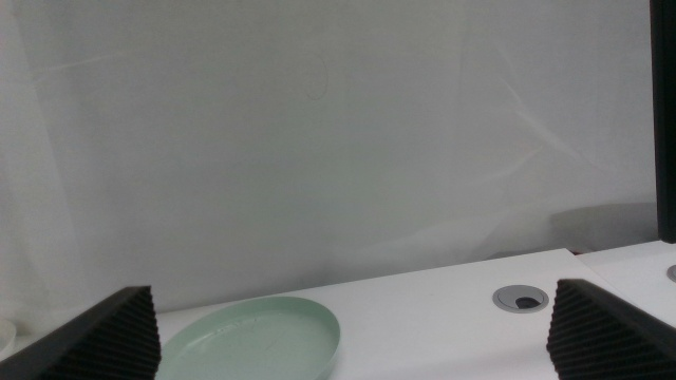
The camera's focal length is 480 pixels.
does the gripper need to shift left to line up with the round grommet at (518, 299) No
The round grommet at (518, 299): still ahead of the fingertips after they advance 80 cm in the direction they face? No
